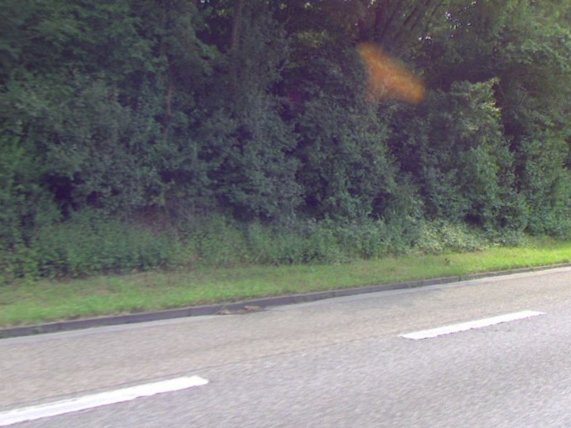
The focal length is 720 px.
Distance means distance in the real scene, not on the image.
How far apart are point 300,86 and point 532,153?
9804 millimetres

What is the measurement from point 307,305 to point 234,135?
6852mm

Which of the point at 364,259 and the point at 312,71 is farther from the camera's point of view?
the point at 312,71

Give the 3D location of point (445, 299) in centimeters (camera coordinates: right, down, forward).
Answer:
(242, 125, 1121)

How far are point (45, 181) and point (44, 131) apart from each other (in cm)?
93

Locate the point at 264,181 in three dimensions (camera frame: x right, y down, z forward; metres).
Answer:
(-0.48, -0.71, 15.92)

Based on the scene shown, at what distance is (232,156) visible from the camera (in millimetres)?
15787

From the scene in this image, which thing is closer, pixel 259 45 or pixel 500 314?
pixel 500 314

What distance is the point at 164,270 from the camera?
493 inches

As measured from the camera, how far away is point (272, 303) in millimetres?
10877

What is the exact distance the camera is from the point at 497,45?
2747 centimetres

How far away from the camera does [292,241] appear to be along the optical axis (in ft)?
49.0

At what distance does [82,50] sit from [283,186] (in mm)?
5434

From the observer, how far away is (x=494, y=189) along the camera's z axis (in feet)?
75.3

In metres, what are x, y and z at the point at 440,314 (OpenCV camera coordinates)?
(2.04, 1.28, 9.77)

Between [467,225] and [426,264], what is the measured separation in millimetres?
5925

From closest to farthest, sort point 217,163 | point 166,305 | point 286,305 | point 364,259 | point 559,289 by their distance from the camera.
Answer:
point 166,305 < point 286,305 < point 559,289 < point 364,259 < point 217,163

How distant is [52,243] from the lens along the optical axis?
11429mm

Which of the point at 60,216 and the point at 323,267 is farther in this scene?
the point at 323,267

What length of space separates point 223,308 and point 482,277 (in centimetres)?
686

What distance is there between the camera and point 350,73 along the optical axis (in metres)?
19.4

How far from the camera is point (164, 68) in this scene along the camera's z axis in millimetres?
14736

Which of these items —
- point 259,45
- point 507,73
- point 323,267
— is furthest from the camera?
point 507,73
